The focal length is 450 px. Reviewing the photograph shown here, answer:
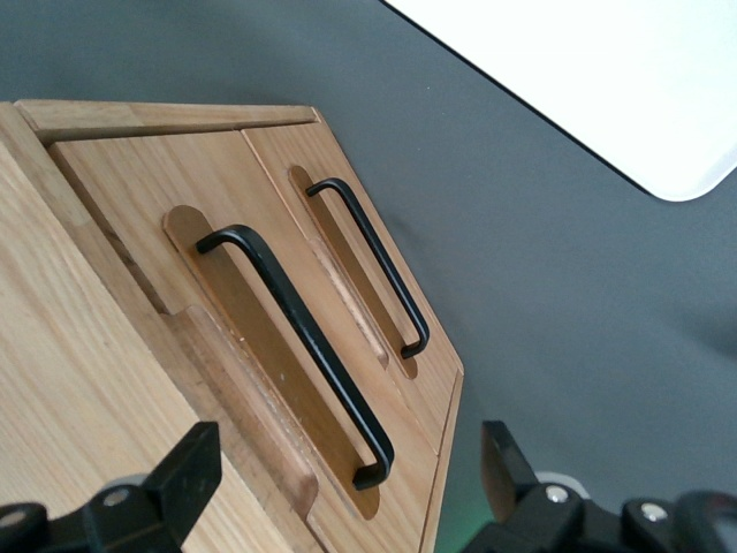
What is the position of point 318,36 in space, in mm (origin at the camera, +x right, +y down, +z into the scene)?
(-56, -243, 445)

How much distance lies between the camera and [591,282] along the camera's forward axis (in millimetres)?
456

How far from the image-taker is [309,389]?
0.851 ft

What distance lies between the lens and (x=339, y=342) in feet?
1.05

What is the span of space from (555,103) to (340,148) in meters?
0.22

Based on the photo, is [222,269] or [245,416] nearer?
[245,416]

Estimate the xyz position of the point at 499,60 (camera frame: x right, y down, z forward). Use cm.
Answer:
(11.4, -19.7, 40.2)

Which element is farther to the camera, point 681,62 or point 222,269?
point 681,62

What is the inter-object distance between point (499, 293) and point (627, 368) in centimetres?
15.9

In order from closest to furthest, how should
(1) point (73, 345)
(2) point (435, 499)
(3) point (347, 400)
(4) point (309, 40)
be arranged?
(1) point (73, 345) < (3) point (347, 400) < (2) point (435, 499) < (4) point (309, 40)

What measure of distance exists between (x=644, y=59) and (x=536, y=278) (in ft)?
0.72

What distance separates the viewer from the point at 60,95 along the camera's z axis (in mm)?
564

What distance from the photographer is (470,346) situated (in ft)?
1.72

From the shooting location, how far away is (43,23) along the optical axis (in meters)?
0.53

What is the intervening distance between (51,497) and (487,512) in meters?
0.53

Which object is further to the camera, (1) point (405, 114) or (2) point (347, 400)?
(1) point (405, 114)

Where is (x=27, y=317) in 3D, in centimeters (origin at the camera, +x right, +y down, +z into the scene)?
(-15.8, 1.9, 20.1)

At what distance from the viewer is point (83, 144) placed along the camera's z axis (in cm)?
20.2

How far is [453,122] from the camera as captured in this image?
1.439ft

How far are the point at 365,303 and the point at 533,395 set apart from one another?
0.895ft

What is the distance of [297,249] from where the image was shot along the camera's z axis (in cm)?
32.5

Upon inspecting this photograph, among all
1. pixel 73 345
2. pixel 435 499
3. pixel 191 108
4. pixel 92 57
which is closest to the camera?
pixel 73 345

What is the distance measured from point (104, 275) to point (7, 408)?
119 mm
